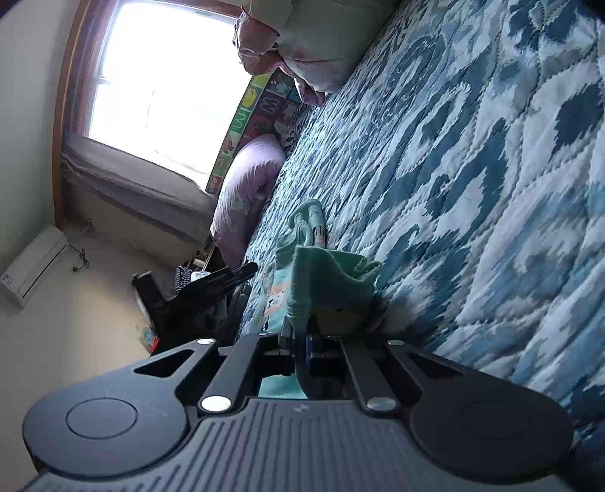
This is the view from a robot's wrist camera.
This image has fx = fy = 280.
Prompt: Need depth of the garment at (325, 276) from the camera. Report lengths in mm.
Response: Roughly 124 millimetres.

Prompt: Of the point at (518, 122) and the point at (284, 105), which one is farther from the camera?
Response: I think the point at (284, 105).

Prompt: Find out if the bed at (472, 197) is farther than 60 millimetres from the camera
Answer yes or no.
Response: Yes

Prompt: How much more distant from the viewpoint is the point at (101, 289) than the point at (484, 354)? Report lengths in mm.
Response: Close to 1881 millimetres.

